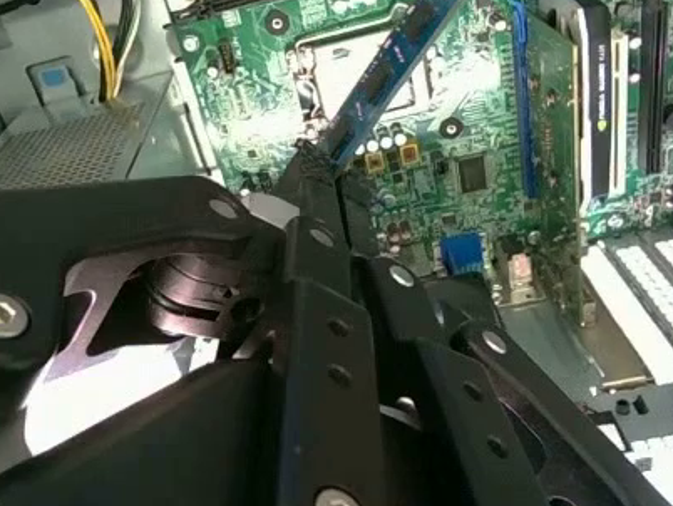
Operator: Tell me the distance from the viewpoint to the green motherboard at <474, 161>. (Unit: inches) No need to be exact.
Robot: I'd estimate 14 in.
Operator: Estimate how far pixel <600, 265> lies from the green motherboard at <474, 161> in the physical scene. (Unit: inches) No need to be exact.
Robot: Roughly 4 in in a straight line.
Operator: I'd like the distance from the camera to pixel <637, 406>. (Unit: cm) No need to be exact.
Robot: 29 cm.
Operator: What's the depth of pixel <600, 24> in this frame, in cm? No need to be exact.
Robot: Maybe 26 cm.
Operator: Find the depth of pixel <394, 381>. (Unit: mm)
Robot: 102 mm from the camera.
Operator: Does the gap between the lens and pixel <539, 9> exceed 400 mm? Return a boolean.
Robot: false
